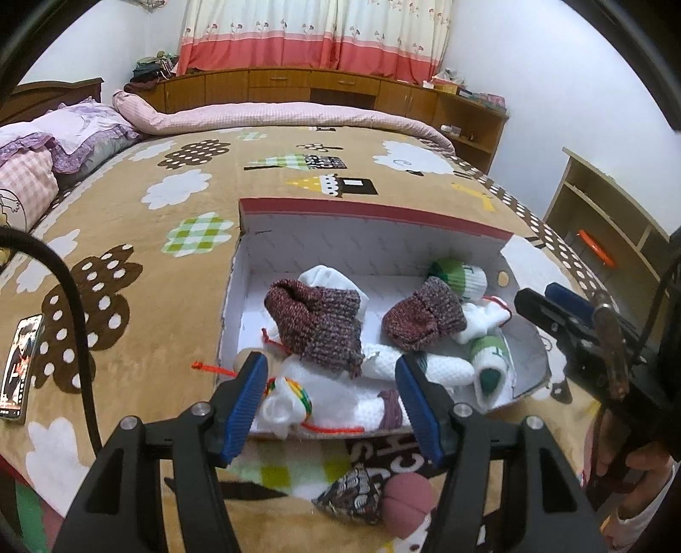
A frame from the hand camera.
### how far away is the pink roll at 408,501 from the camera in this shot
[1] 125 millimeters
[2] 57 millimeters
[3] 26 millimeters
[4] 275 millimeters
1

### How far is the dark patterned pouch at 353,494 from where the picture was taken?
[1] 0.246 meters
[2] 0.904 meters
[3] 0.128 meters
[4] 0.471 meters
3

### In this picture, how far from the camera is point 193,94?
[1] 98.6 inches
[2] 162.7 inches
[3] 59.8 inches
3

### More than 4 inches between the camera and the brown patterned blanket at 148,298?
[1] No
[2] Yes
2

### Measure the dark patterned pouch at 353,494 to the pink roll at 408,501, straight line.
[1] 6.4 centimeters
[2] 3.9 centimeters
2

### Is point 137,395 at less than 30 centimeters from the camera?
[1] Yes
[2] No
1

